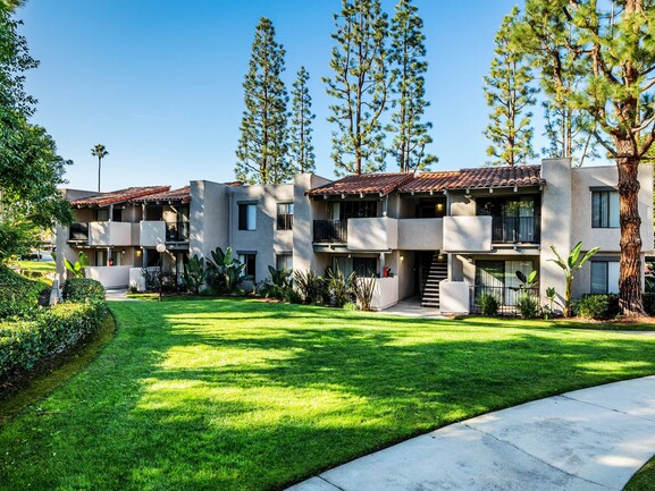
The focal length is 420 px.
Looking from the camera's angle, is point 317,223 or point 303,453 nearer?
point 303,453

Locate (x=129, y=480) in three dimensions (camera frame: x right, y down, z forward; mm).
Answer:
(-1886, 2245, 4064)

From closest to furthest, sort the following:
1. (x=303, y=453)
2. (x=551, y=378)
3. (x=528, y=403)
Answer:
(x=303, y=453) < (x=528, y=403) < (x=551, y=378)

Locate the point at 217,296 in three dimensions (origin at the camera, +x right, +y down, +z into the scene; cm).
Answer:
(-627, 291, 2418)

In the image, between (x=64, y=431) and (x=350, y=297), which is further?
(x=350, y=297)

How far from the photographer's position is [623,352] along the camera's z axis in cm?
967

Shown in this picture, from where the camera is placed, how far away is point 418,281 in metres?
24.7

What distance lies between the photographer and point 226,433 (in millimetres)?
5019

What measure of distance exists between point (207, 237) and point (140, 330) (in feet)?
49.1

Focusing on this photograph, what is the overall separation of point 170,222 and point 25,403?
73.8ft

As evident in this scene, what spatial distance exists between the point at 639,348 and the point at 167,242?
24723 mm

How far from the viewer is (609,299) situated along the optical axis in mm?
16987

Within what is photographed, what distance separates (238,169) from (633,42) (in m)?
34.4

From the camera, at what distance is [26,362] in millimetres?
6614

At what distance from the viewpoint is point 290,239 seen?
24.6 metres

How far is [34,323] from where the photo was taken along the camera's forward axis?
23.1ft

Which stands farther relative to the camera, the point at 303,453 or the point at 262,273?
the point at 262,273

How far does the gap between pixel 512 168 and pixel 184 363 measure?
63.2 feet

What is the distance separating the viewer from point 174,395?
244 inches

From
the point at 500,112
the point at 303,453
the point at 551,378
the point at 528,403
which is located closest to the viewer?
the point at 303,453

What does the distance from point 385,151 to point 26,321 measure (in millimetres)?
29209

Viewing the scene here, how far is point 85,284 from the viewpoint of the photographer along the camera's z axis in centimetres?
1497

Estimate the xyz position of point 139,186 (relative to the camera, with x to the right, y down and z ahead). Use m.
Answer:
(-15.89, -4.99, 35.87)
